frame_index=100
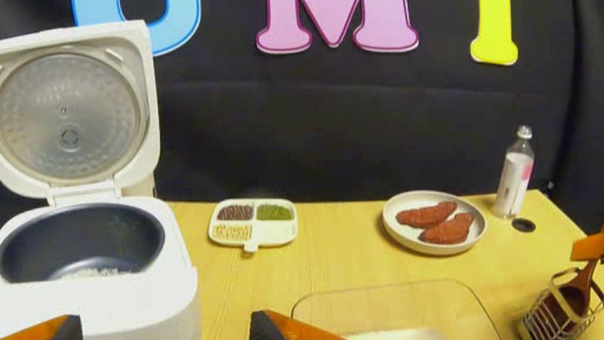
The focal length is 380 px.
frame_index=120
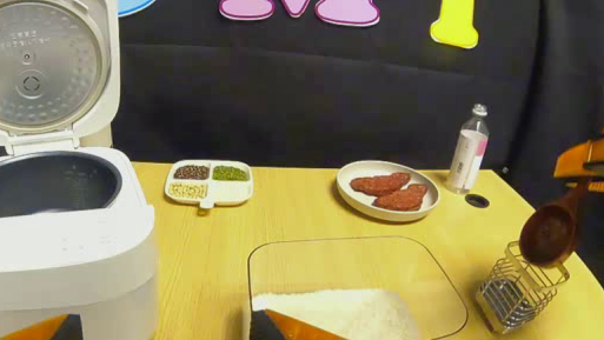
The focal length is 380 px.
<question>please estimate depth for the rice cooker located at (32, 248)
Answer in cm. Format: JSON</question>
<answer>{"value_cm": 20.0}</answer>
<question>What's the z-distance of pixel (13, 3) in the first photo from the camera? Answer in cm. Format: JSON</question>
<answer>{"value_cm": 56.4}</answer>
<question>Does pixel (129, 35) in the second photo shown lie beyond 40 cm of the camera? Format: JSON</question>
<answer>{"value": true}</answer>
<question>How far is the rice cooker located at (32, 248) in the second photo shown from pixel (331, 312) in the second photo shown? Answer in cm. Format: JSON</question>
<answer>{"value_cm": 31.7}</answer>
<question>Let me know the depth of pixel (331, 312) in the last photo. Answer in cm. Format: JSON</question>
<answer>{"value_cm": 40.0}</answer>
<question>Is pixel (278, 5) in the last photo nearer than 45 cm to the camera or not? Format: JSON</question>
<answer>{"value": false}</answer>
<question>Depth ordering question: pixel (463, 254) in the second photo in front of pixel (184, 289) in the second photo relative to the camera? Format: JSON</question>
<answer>{"value": false}</answer>
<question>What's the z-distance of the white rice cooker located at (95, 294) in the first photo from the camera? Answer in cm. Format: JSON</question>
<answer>{"value_cm": 22.7}</answer>
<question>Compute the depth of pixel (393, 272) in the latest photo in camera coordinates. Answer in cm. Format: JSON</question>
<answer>{"value_cm": 51.6}</answer>
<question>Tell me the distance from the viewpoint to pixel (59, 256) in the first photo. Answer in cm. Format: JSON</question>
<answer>{"value_cm": 40.9}</answer>
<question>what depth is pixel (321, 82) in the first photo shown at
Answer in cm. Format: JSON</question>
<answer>{"value_cm": 74.3}</answer>
